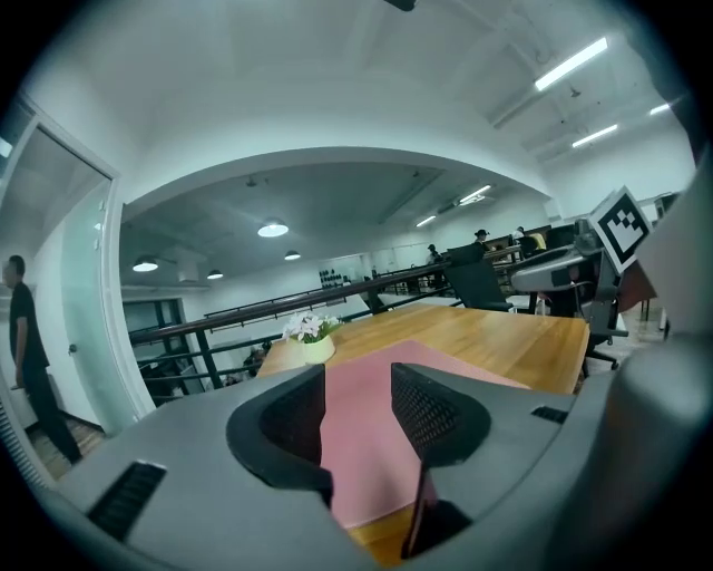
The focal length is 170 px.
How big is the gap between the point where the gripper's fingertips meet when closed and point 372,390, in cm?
31.5

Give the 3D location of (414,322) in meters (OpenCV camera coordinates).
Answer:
(0.280, 0.191, 0.770)

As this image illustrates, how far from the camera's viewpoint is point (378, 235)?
5709 mm

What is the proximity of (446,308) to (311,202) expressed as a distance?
3795 mm

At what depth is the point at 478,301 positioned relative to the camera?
1.092m

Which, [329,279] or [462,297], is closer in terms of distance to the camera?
[462,297]

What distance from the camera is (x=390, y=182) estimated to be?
3550mm

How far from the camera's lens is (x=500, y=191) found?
3773mm

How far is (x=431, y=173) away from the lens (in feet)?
10.709

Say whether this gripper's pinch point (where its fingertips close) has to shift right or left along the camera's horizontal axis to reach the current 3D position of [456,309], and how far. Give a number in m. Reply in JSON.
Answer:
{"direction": "right", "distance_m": 0.516}

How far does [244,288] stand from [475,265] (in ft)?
20.539

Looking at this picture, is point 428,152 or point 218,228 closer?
point 428,152

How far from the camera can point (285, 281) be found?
5630 mm

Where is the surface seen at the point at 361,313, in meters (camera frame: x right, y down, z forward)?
(0.039, 0.242, 1.294)

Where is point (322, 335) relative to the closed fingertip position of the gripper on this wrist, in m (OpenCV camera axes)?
(-0.135, 0.141, 0.495)

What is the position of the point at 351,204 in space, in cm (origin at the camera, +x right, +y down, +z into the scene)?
(-13.5, -209.2, 425.3)

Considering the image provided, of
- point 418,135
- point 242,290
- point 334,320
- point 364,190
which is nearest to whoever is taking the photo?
point 334,320

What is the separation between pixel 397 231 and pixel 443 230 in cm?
167.5

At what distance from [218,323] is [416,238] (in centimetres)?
592.1

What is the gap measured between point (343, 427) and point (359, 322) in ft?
2.453

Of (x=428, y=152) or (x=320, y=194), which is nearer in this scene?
(x=428, y=152)

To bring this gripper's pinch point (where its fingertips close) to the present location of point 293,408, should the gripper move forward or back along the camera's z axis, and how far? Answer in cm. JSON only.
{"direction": "back", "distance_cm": 4.9}

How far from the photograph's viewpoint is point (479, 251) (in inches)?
48.27

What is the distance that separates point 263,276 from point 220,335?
2.754 metres

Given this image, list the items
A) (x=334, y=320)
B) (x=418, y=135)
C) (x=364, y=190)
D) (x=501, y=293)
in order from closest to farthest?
(x=334, y=320), (x=501, y=293), (x=418, y=135), (x=364, y=190)

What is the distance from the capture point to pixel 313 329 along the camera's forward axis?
22.26 inches

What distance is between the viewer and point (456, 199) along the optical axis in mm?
4524
